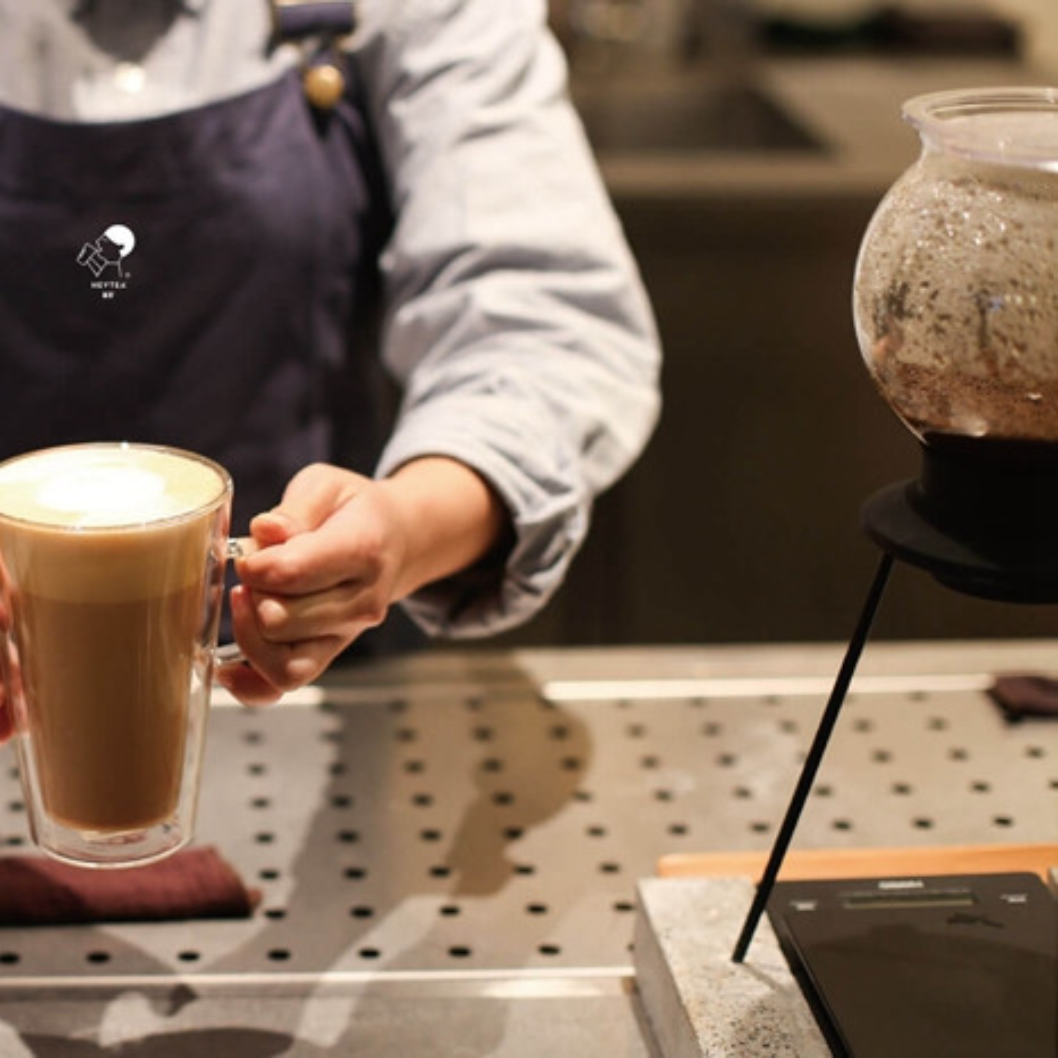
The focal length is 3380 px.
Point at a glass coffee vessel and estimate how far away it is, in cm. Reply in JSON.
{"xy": [975, 321], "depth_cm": 100.5}
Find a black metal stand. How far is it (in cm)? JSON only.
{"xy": [816, 757], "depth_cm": 111.4}
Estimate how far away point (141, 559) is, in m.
1.05
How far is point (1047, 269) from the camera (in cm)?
98.8
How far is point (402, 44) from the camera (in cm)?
140.1
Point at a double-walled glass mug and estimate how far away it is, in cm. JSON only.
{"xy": [105, 639], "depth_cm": 106.4}
